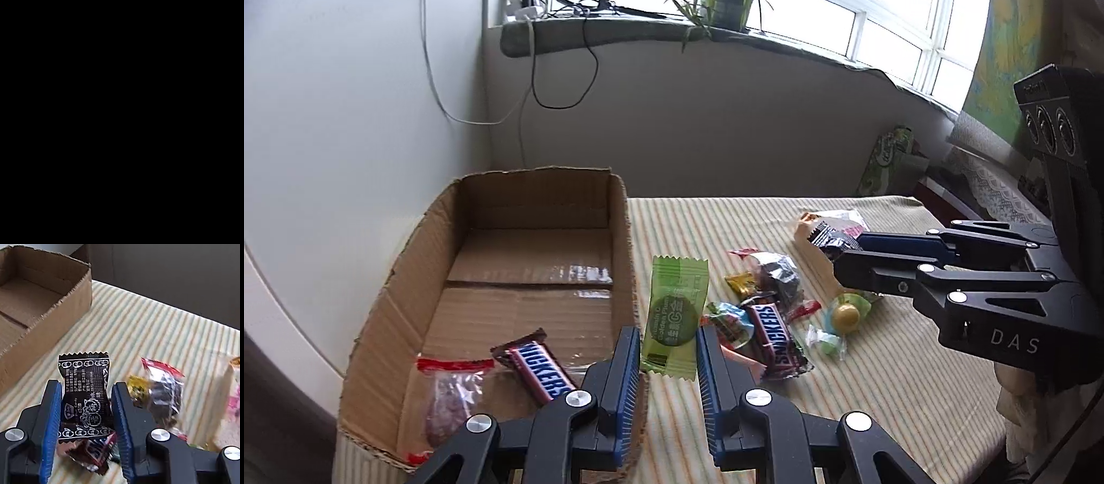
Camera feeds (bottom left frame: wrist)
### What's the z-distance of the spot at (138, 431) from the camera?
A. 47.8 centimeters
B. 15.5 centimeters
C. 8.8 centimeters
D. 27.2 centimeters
C

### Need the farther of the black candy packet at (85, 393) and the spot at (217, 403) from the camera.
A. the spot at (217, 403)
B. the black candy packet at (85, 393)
A

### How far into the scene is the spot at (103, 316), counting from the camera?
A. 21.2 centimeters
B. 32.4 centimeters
B

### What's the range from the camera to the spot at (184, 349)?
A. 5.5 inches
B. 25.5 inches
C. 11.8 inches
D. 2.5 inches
C

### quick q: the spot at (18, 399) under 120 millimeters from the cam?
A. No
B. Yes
A

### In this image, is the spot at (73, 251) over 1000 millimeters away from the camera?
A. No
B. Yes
A

